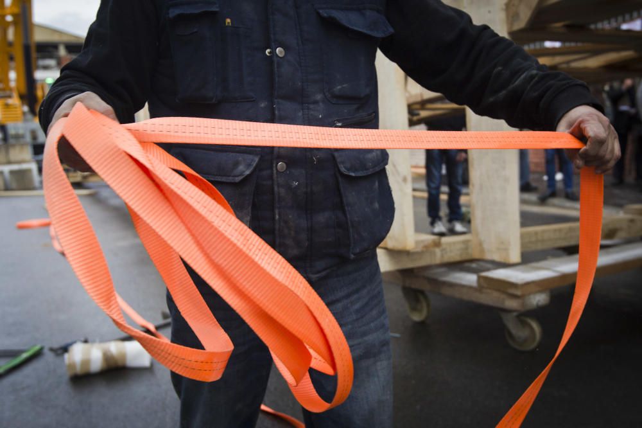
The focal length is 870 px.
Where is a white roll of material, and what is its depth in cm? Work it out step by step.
Pixel: (105, 356)
Edge pixels: (65, 360), (148, 353)
Apparent size = √((148 - 65)² + (360 - 353)²) = 83 px
Physical size ≈ 33.1 cm
Depth = focal length × physical size / apparent size = 870 × 33.1 / 83 = 347.0 cm
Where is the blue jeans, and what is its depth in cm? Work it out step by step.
Pixel: (255, 358)
Edge pixels: (174, 387), (388, 333)
Apparent size = √((388 - 174)² + (387 - 333)²) = 221 px
Physical size ≈ 51.4 cm
Depth = focal length × physical size / apparent size = 870 × 51.4 / 221 = 202.3 cm
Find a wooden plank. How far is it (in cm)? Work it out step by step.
Pixel: (397, 157)
Edge pixels: (379, 51), (404, 248)
Apparent size = √((404 - 379)² + (248 - 51)²) = 199 px
Physical size ≈ 72.5 cm
Depth = focal length × physical size / apparent size = 870 × 72.5 / 199 = 317.0 cm
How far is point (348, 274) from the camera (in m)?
2.03
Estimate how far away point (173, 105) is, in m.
1.98
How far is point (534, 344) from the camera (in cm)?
329.4
